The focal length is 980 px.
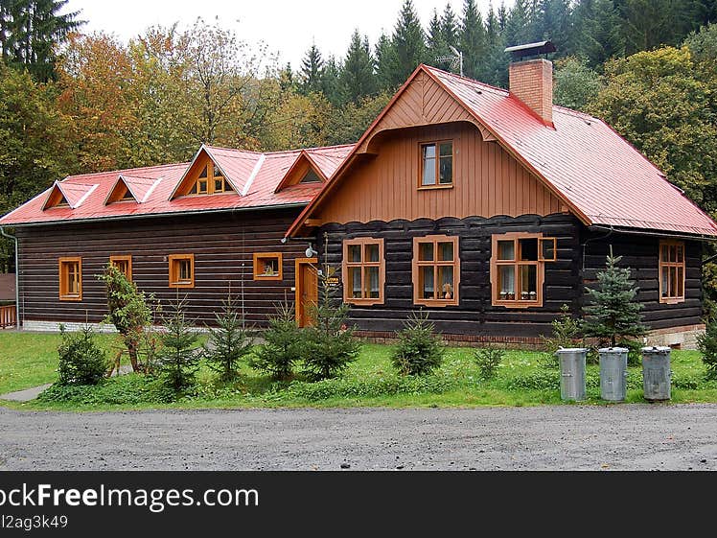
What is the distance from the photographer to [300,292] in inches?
1114

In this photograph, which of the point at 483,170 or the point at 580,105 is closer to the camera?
the point at 483,170

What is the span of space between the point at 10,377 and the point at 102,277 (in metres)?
3.86

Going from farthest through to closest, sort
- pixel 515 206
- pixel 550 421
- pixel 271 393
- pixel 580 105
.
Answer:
pixel 580 105, pixel 515 206, pixel 271 393, pixel 550 421

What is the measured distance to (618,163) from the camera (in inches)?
1057

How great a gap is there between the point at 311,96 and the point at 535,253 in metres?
52.2

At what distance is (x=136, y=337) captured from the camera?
60.6ft

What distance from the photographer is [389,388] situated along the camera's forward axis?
15.5 metres

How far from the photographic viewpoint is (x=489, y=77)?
68.7 metres

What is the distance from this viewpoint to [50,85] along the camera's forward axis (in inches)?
1965

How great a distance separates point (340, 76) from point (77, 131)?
30812 millimetres

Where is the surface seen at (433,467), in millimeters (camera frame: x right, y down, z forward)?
(745, 1965, 9668)

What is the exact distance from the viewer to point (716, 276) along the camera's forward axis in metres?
35.2

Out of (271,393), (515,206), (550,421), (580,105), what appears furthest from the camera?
(580,105)

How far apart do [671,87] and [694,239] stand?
13407mm

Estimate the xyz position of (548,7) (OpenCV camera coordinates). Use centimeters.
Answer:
(1467, -2018, 7513)

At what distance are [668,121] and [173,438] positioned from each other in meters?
29.4

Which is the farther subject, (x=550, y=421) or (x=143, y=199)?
(x=143, y=199)

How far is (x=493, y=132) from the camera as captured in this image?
2164 cm

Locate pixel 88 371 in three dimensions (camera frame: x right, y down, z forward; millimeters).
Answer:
(-4826, 1835, 17572)
